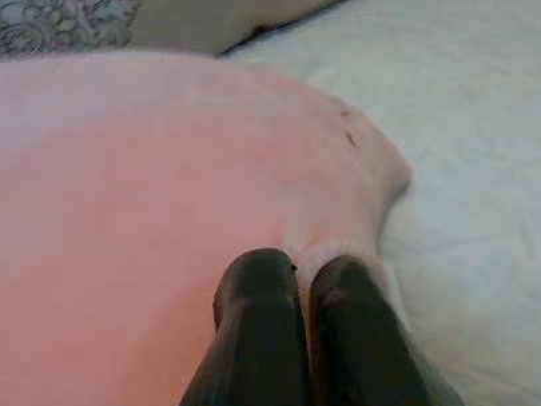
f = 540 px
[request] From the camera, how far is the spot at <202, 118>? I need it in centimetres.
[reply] About 21.2 centimetres.
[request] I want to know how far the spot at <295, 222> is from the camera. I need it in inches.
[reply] About 5.4 inches.
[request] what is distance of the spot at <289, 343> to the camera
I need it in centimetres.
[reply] About 6.9 centimetres.
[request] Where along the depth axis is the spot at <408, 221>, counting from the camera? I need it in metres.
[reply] About 0.380 metres.
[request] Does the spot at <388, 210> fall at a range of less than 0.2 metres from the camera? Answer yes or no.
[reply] No.
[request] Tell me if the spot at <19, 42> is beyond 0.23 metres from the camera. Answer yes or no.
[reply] Yes.
